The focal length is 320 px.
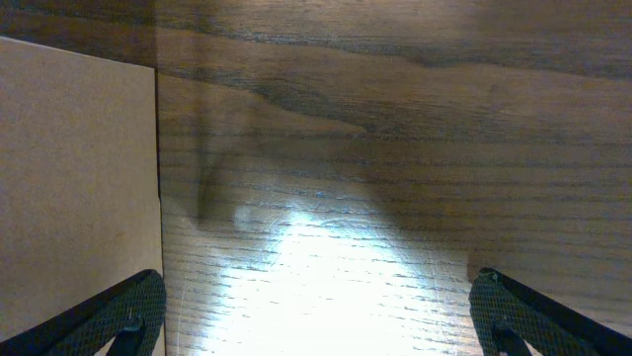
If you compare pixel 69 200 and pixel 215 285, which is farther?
pixel 215 285

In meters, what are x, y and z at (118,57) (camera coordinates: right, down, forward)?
(-0.066, -0.040, 0.108)

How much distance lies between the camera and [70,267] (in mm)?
79

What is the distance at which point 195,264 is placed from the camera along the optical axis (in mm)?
118

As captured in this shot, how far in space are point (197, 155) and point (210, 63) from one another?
31mm

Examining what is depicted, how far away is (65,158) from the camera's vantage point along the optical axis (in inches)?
3.00

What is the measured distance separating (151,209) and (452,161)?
100mm

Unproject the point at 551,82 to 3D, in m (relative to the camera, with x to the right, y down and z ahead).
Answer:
(0.065, -0.026, 0.087)

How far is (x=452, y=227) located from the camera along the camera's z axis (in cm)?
9.9

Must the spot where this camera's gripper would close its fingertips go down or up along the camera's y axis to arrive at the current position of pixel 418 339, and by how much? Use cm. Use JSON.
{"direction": "down", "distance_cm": 2.0}

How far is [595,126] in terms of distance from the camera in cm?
8.7

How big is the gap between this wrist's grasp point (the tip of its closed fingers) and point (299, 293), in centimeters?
1.9

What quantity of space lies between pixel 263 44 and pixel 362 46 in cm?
3.1

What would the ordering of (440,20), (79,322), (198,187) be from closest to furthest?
(79,322), (440,20), (198,187)

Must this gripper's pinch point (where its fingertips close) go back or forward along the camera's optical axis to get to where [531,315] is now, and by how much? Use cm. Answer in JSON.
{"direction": "back", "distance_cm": 2.8}

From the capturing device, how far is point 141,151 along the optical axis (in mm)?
104

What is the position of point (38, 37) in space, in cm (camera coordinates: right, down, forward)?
(-9.7, -4.9, 11.2)

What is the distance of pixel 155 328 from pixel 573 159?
13.0cm

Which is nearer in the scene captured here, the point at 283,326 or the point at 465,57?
the point at 465,57

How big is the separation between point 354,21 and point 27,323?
0.109 meters

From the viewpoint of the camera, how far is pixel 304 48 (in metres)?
0.097

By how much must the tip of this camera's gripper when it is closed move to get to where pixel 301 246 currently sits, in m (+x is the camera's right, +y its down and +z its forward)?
(-0.004, -0.011, 0.014)

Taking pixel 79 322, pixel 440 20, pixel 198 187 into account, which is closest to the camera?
pixel 79 322

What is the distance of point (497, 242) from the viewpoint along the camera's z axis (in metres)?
0.097

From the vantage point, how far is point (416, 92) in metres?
0.094

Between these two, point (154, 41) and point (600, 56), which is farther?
point (154, 41)

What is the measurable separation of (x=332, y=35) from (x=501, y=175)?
0.065m
